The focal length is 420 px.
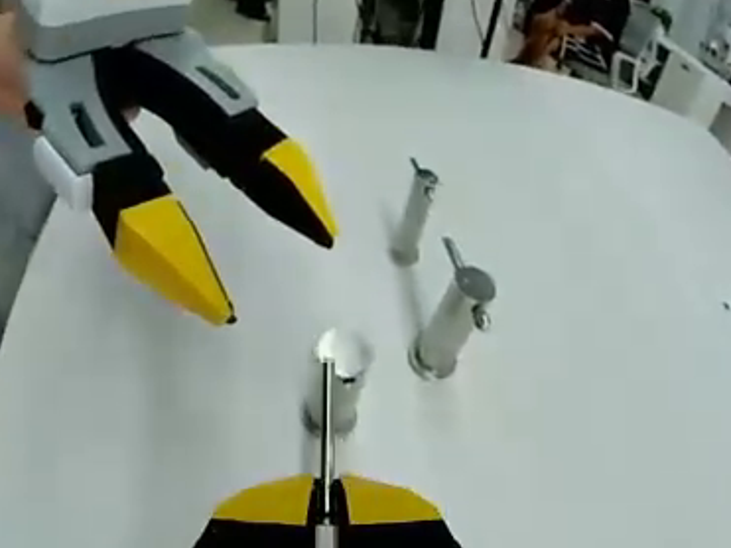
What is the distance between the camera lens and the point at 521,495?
17.4 centimetres

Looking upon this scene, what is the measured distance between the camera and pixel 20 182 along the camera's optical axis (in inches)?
9.36

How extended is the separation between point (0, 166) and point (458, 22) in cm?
208.8

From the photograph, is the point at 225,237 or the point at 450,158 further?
the point at 450,158

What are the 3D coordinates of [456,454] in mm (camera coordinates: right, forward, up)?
(46, 185, -85)

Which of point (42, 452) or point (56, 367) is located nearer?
point (42, 452)

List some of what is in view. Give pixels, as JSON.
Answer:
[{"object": "cotter pin", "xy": [330, 424]}]

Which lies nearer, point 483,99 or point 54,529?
point 54,529

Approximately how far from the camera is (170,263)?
0.117 metres

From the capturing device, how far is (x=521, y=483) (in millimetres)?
178

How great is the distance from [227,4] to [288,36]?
6.456 ft

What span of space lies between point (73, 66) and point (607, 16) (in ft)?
8.750

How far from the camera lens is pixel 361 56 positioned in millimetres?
498

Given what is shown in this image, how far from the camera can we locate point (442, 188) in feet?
1.051

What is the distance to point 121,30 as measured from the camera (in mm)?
129

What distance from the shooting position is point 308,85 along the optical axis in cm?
41.6

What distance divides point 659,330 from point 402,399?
0.714ft

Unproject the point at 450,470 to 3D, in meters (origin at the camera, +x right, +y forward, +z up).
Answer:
(0.042, 0.179, -0.091)
